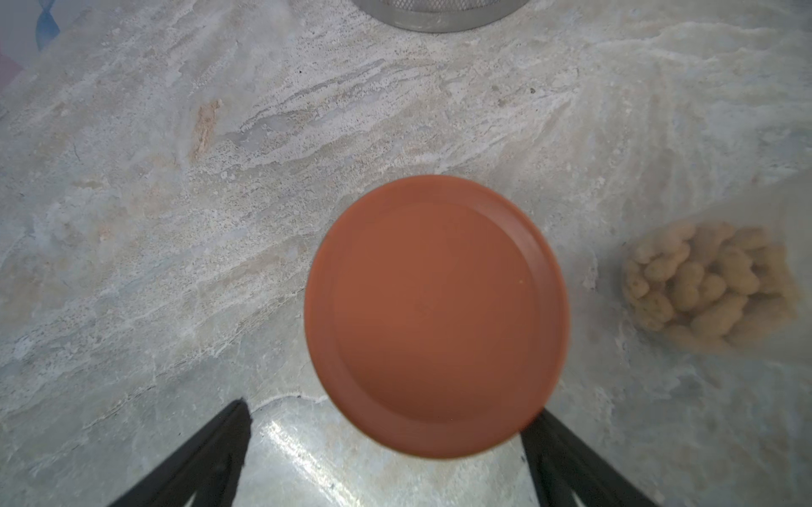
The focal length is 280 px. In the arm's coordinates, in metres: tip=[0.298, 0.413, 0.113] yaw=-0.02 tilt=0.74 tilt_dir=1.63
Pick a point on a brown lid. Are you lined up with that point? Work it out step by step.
Brown lid: at (438, 310)
Where the gripper would land, going straight down: (390, 415)
Error right in the image ≈ 0.016 m
Error up in the image ≈ 0.031 m
Image right, in the arm's axes = (cos(yaw), sin(yaw)) = (cos(-0.02), sin(-0.02)) = (1.000, -0.020)
Image up, in the arm's axes = (-sin(yaw), cos(yaw)) = (0.020, 1.000)
Move = error right × image right + error up × image up = 0.016 × (1.000, -0.020) + 0.031 × (0.020, 1.000) = (0.017, 0.031) m
New position = tip + move = (0.298, 0.413) + (0.017, 0.031) = (0.315, 0.444) m
Length of the move = √(0.017² + 0.031²) = 0.035 m
Lined up (within 0.02 m)? 0.035 ≥ 0.02, so no
